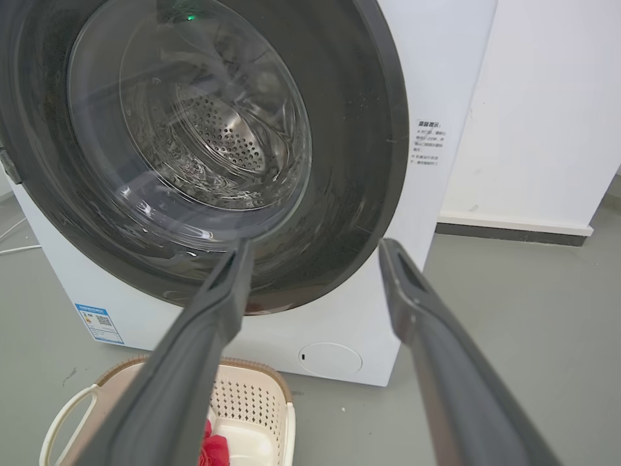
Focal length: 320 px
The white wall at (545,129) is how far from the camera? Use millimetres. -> Around 856 mm.
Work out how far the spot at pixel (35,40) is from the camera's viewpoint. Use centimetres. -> Around 32.6 cm.
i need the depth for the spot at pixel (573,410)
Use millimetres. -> Around 588 mm.
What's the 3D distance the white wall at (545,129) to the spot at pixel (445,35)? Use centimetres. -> Around 77.7 cm.
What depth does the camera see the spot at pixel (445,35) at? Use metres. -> Around 0.287 m.
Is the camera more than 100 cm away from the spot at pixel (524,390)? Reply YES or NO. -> NO.
